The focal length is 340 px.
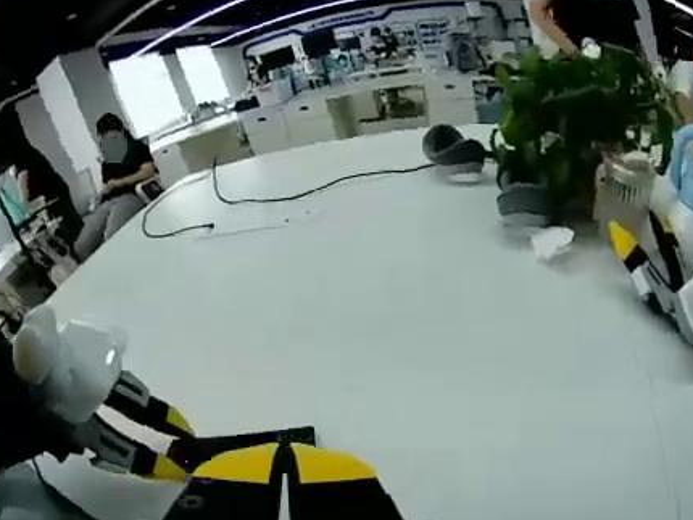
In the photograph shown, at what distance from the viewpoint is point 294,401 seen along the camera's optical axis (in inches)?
12.34

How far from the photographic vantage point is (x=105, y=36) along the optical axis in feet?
7.871

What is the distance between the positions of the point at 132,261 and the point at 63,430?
2.055ft

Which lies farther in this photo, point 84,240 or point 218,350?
point 84,240

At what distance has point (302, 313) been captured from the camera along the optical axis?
426mm

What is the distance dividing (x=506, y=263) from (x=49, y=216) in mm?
2603

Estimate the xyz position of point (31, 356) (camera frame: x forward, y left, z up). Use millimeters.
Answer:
(123, 173, -50)

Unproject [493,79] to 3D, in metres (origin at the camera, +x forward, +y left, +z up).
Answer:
(2.024, -1.096, 1.286)

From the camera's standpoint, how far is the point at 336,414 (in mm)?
294

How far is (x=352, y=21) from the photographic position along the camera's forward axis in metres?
3.867

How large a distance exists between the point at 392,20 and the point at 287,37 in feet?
5.206

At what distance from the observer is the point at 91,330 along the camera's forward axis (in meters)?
0.175

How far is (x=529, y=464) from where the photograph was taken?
213 millimetres

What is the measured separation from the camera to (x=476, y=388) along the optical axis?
0.288 meters

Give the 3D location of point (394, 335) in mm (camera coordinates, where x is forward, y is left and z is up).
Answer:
(366, -53, -82)

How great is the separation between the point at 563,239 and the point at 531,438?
275 mm

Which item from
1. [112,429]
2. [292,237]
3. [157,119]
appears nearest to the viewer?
[112,429]

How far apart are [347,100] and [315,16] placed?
99.07 inches

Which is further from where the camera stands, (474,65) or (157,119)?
(157,119)

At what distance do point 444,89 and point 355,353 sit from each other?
2.271 meters

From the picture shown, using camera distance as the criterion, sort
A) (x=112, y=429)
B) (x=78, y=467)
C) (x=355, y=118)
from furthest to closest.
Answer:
(x=355, y=118) > (x=78, y=467) > (x=112, y=429)

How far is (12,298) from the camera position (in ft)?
5.214

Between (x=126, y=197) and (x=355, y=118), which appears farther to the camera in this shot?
(x=355, y=118)
